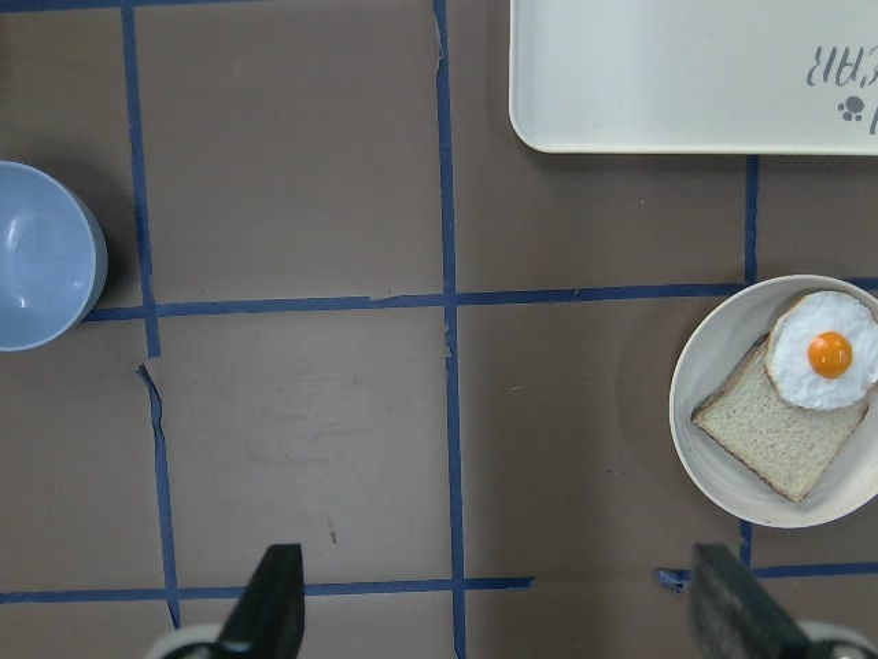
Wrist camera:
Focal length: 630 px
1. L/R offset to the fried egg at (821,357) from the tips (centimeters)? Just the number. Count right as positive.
27.5
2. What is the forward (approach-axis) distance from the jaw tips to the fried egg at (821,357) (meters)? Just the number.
0.323
